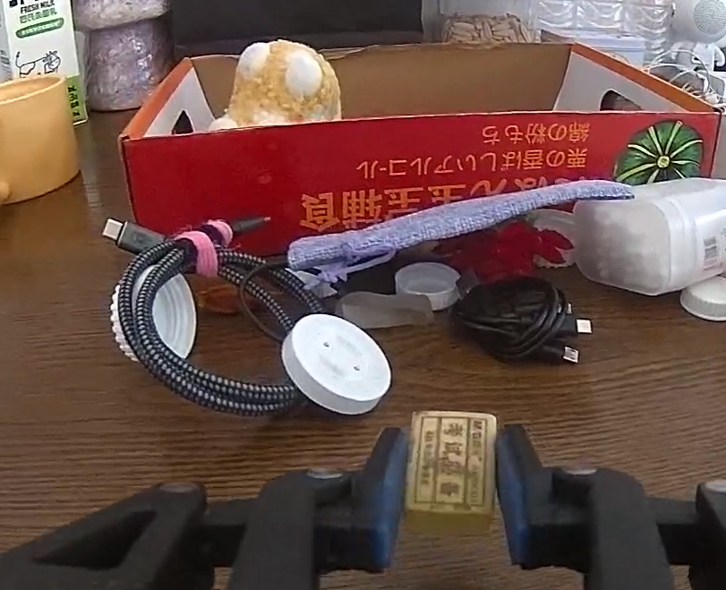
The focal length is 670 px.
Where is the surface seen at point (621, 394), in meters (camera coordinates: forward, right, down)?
(0.241, 0.098, 0.039)

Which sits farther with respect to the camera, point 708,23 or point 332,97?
point 708,23

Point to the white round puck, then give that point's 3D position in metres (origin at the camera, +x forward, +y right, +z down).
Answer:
[337, 365], at (0.238, -0.009, 0.025)

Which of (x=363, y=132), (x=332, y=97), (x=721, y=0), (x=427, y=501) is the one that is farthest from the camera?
(x=721, y=0)

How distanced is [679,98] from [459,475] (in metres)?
0.342

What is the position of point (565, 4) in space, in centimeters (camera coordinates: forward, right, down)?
(69.2, 22.5, -33.5)

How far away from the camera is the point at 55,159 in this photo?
1.520 ft

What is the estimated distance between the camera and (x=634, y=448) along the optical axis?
0.216 meters

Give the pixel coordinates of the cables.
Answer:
(207, 325)

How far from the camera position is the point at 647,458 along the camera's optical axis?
8.28 inches

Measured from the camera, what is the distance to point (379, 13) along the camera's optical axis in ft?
2.091

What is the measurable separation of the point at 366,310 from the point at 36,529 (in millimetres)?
159

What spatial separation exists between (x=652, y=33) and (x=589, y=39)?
15.2 centimetres

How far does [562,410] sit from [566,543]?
0.152 meters

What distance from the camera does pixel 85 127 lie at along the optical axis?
2.049 ft

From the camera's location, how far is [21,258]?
0.374 metres

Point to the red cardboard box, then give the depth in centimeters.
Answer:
(368,168), 33.1 centimeters

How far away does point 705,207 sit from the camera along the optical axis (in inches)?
10.69

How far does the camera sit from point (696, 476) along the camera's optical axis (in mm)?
200
